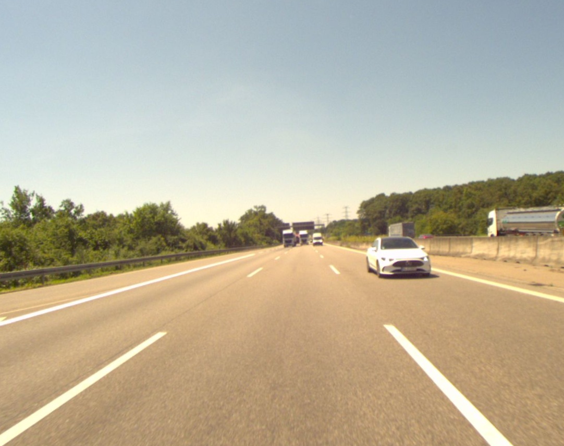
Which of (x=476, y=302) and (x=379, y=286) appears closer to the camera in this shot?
(x=476, y=302)

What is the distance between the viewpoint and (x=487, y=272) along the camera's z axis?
1818cm

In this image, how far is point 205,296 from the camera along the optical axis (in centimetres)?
1412

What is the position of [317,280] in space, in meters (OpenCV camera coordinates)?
(1.43, 2.27, 18.37)

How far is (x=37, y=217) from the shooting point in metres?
35.3

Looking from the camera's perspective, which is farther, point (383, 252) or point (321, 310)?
point (383, 252)

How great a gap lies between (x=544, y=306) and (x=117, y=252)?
32.2 m

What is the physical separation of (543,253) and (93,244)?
3272 centimetres

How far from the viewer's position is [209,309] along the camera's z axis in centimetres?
1143

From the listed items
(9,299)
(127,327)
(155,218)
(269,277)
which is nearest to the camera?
(127,327)

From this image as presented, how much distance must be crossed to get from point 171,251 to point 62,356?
127 ft

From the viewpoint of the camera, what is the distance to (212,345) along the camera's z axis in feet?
24.6

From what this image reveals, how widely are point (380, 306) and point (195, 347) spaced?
199 inches

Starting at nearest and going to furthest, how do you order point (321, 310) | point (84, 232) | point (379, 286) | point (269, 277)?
point (321, 310) < point (379, 286) < point (269, 277) < point (84, 232)

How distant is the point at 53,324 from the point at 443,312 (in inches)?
329

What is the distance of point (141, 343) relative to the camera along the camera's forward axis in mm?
7800

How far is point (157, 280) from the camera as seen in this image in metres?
20.7

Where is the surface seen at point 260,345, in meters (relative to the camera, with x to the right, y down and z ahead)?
(-0.32, 1.92, 7.33)

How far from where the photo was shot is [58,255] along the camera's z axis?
2734 cm

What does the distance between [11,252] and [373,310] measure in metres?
22.5

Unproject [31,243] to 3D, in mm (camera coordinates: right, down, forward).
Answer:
(-14640, 1260, 28615)

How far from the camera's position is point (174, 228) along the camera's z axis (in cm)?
5619
